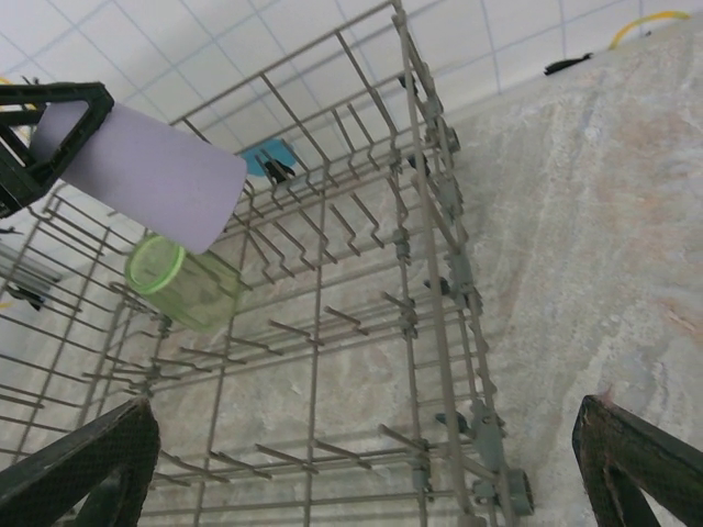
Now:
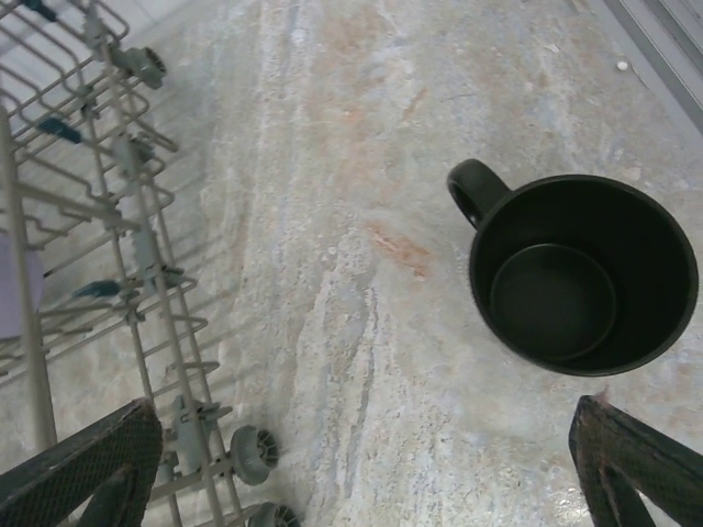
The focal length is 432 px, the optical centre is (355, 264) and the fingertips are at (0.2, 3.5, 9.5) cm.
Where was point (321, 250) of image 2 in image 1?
[601, 316]
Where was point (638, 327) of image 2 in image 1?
out of view
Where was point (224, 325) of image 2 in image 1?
[483, 364]
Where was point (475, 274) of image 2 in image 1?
out of view
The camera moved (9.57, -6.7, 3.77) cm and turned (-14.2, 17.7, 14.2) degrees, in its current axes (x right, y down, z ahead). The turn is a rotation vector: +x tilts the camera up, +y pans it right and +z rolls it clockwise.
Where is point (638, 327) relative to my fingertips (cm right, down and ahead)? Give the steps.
In image 1: out of view, so can't triangulate
Depth by eye ≈ 19.9 cm
Right of the camera ≈ 13.2 cm
Down from the camera ≈ 3.0 cm
From the fingertips = (right, down, depth) − fingertips = (13.2, 3.0, 19.9) − (0.2, 3.5, 9.5) = (13.0, -0.5, 10.4) cm
Between the fingers? no
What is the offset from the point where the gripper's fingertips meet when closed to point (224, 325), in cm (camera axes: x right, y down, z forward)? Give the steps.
In image 1: (483, 364)
Lens distortion: small
With the camera's turn undone = (483, 364) rotated by (14.2, -17.7, -14.2) degrees = (352, 237)
Shift in x = 352 − 224 = 128 px
Pixels from centre = 352 − 355 = -3 px
Depth = (focal length × move right − pixels from centre × move ahead) ÷ shift = (432 × 9.57 − (-3) × 3.77) ÷ 128 = (4134.24 − (-11.31)) ÷ 128 = 4145.55 ÷ 128 = 32.4 cm
Right of the camera = (x − centre x) × depth ÷ focal length = (224 − 355) × 32.4 ÷ 432 = -9.8 cm
Down from the camera = (y − centre y) × depth ÷ focal length = (325 − 264) × 32.4 ÷ 432 = 4.6 cm
From the fingertips = (right, down, depth) − fingertips = (-9.8, 4.6, 32.4) − (0.2, 3.5, 9.5) = (-10.0, 1.1, 22.9) cm
Between the fingers? no
